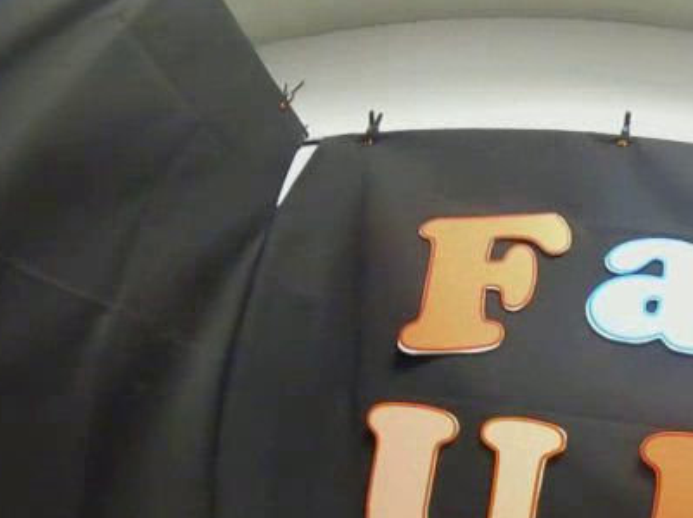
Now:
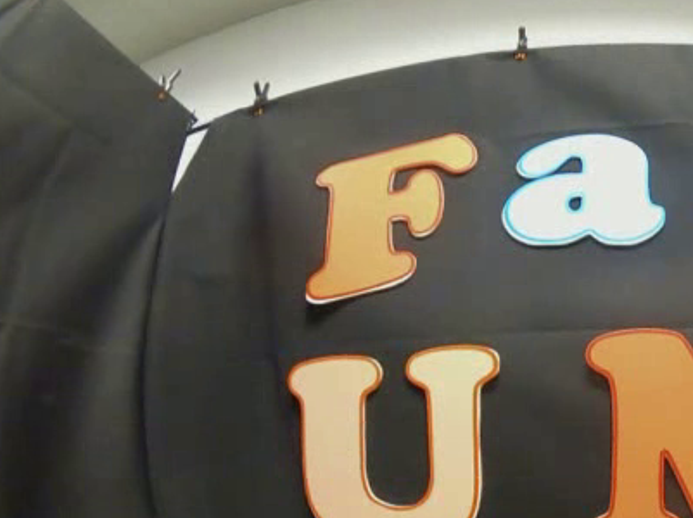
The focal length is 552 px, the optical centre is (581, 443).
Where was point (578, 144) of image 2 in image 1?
[662, 247]
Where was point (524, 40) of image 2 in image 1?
[627, 126]
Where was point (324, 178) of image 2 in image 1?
[427, 230]
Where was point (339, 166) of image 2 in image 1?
[443, 221]
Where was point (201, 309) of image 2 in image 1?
[291, 331]
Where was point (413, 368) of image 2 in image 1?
[488, 431]
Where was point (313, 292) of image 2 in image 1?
[405, 341]
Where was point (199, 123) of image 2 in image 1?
[311, 137]
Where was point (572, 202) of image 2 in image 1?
[649, 304]
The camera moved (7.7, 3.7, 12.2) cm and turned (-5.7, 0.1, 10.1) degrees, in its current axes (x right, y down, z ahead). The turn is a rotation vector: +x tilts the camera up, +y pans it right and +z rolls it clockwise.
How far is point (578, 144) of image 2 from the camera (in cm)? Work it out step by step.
Match in image 1: (662, 247)
Lens distortion: too large to triangulate
Depth by eye ≈ 78.3 cm
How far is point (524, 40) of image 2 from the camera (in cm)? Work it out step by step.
Match in image 1: (627, 126)
Lens distortion: too large to triangulate
Depth by eye ≈ 87.8 cm
